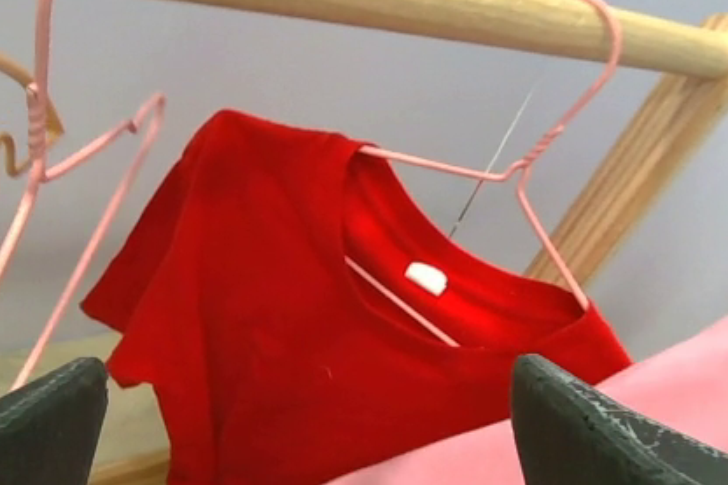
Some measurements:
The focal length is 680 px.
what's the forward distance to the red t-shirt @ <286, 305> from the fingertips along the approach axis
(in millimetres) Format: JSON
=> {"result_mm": 236}
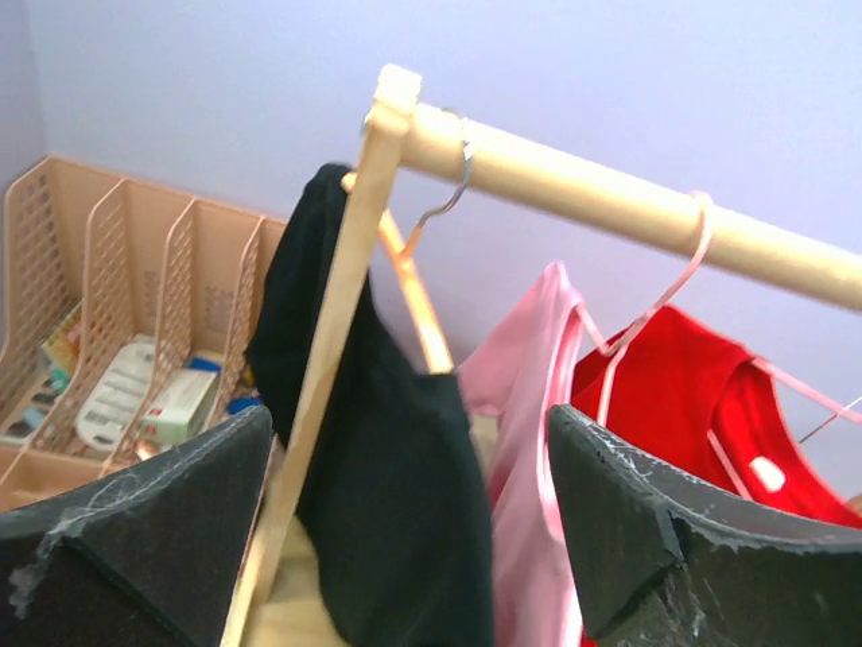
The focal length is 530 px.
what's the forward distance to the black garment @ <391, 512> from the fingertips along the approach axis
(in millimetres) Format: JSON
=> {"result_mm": 55}
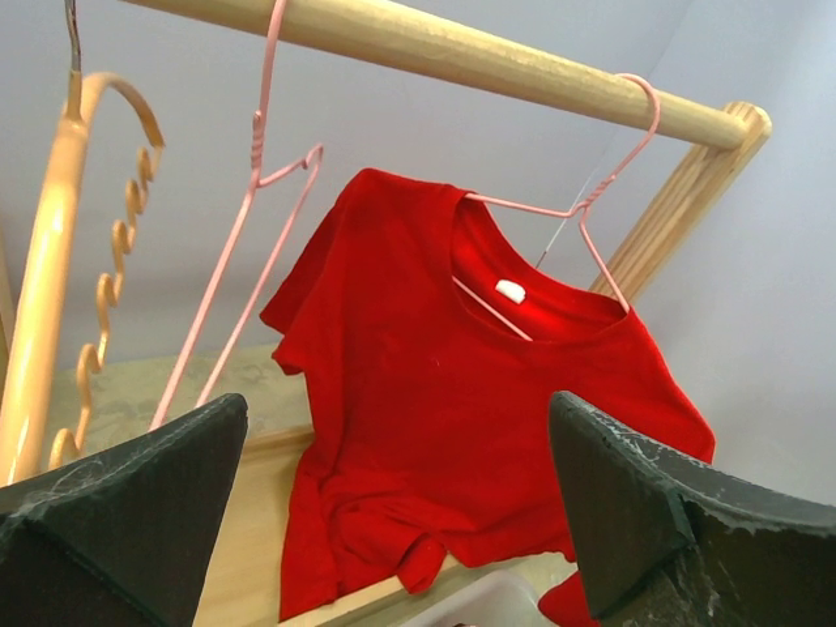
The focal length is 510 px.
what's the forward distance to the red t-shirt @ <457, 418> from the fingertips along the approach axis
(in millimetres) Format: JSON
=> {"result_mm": 207}
